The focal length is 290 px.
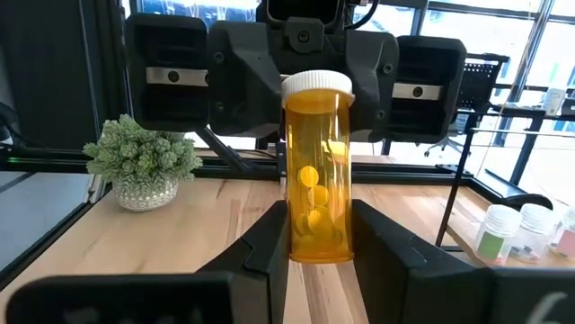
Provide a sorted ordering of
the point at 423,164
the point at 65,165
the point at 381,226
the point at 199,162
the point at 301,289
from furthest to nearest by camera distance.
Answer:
the point at 423,164 > the point at 65,165 > the point at 199,162 > the point at 301,289 > the point at 381,226

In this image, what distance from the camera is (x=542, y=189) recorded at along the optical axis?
2.762 meters

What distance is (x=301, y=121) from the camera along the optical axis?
103mm

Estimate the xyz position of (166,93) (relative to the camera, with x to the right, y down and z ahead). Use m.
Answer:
(-0.071, -0.039, 0.163)

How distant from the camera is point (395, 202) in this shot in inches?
21.90

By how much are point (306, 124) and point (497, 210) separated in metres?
0.321

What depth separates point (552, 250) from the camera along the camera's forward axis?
36.0 cm

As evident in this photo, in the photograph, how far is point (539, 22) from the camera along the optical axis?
10.522 feet

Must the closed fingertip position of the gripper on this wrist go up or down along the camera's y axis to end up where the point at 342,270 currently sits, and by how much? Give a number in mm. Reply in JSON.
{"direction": "down", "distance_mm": 118}

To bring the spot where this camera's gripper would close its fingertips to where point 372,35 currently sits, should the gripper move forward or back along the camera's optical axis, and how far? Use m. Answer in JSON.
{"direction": "forward", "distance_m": 0.042}

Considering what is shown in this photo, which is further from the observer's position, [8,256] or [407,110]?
[8,256]

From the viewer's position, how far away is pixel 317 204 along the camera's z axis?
0.096m

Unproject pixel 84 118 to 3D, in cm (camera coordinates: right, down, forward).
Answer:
(-40.9, -8.6, 56.3)

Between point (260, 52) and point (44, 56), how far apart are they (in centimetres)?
64.6

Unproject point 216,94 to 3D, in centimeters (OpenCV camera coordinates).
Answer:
(-3.9, -3.5, 14.8)

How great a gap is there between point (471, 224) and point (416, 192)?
0.129 m

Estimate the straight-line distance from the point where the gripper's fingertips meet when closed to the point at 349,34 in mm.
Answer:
96

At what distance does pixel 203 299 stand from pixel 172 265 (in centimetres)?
36.1

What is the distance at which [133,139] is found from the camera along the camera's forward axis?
15.83 inches

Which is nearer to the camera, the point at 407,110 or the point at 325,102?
the point at 325,102

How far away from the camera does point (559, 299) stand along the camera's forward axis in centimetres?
3.5

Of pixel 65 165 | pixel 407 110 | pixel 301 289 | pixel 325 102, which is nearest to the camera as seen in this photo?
pixel 325 102

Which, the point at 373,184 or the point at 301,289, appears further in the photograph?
the point at 373,184

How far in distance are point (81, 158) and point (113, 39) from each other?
24.5cm

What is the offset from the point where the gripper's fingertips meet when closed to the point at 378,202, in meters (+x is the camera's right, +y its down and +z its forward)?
(0.151, 0.058, 0.437)

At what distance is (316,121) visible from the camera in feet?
0.332

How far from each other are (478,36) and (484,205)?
11.879ft
